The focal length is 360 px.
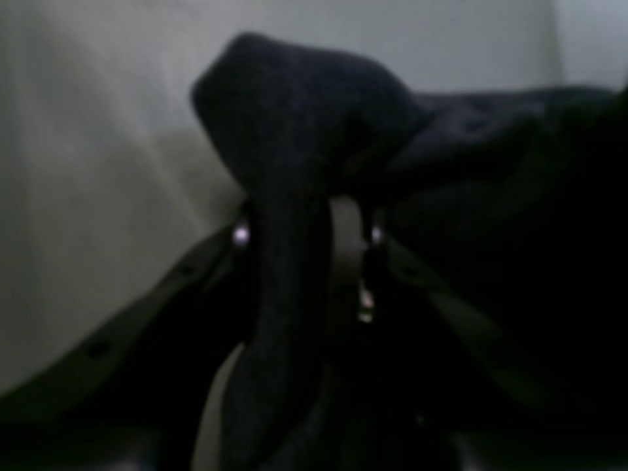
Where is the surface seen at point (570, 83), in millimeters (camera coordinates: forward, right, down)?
(172, 121, -72)

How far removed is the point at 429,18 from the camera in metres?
0.159

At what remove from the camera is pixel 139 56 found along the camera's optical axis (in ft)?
0.434

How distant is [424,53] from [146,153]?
124 millimetres

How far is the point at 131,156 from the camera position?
5.12 inches

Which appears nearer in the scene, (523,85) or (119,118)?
(119,118)

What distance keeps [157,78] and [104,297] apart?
84mm

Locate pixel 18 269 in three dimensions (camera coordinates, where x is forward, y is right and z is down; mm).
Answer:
(120, -104, 12)

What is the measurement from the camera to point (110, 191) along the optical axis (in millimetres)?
128

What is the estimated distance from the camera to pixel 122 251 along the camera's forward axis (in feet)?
0.417

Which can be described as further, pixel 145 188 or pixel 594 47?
pixel 594 47

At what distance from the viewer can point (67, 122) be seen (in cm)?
12.6

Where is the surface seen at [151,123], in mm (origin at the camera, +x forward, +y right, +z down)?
(132, -61, -42)

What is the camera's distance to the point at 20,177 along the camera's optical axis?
0.122 m

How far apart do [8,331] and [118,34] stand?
0.377ft

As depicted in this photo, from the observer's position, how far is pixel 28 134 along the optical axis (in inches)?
4.86

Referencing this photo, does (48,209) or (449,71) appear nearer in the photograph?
(48,209)

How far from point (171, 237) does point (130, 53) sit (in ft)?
0.234

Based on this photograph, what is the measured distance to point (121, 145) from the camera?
0.129 meters

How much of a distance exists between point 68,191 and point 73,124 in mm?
25
